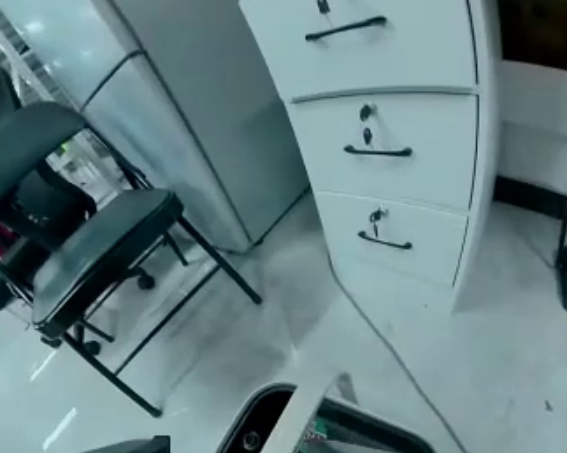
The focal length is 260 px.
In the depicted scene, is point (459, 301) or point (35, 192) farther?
point (35, 192)

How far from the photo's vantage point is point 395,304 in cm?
62.0

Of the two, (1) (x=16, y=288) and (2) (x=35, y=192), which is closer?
(1) (x=16, y=288)

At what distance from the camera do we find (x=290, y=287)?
76.4 cm

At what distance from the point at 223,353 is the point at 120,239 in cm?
41.3

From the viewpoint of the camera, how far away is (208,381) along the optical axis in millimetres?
581

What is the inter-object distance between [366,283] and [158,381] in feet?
2.128

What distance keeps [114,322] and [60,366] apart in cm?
36.7

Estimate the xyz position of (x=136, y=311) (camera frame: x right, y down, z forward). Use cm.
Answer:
(-58.0, 31.2, 90.0)

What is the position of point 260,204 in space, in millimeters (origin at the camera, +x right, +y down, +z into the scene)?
(-76, -76, 928)

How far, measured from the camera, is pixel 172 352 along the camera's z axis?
2.261 feet

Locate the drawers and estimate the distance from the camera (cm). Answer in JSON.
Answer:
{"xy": [385, 90], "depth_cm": 38.0}

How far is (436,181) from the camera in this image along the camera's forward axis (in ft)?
1.376

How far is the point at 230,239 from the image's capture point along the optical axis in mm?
889

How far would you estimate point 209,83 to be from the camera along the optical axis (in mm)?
713

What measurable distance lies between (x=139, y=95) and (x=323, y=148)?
0.465 meters

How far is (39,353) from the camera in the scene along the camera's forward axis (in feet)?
3.003

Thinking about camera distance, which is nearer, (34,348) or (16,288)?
(16,288)
